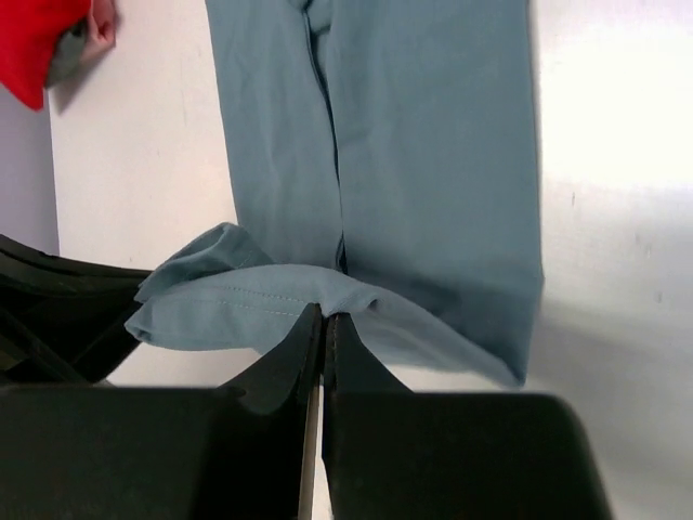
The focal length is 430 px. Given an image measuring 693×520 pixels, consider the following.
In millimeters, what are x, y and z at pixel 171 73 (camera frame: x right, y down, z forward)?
(-175, -193, 419)

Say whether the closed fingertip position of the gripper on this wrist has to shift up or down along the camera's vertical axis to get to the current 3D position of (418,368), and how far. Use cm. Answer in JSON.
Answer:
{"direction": "down", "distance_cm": 5.1}

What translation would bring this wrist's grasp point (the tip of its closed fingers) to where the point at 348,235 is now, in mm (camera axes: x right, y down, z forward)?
(7, -39, 157)

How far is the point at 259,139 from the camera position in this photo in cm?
35.1

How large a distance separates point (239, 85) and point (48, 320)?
23.8 cm

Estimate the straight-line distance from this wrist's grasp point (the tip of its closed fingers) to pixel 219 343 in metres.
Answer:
0.068

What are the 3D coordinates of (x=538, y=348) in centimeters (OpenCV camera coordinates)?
(10.6, 4.5, 23.3)

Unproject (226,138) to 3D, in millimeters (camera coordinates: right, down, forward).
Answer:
(-107, -115, 378)

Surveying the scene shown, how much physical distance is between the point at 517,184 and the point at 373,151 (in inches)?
3.86

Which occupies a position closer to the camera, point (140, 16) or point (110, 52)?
point (140, 16)

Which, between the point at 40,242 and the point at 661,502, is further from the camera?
the point at 40,242

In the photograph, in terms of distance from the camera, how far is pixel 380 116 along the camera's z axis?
276mm

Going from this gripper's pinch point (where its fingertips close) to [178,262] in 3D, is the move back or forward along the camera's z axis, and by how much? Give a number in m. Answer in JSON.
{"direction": "forward", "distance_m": 0.053}

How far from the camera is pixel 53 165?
67.5 cm

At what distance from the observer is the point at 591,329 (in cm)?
21.5

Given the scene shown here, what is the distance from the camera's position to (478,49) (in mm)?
231

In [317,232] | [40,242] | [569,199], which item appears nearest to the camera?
[569,199]

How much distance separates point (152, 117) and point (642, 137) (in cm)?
44.4

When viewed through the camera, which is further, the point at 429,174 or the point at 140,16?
the point at 140,16

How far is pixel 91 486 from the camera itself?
29mm

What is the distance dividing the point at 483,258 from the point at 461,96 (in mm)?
93

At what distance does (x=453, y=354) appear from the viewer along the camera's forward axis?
223mm

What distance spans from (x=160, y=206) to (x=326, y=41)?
272 mm

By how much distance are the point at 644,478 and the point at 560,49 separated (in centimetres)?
21.6

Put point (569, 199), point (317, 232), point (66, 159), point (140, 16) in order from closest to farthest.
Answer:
point (569, 199), point (317, 232), point (140, 16), point (66, 159)

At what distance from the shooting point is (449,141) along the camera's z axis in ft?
0.815

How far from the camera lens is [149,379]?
54.6cm
